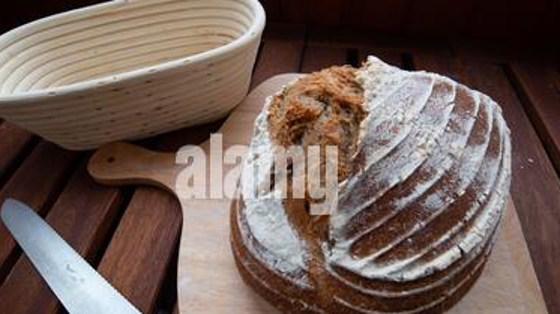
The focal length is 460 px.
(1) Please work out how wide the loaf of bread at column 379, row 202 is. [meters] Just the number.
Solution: 0.178
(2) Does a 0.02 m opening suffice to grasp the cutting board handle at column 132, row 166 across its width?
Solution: no
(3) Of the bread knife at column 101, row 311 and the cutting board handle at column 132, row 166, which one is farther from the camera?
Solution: cutting board handle
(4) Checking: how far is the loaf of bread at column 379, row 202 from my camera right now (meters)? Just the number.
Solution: 0.291
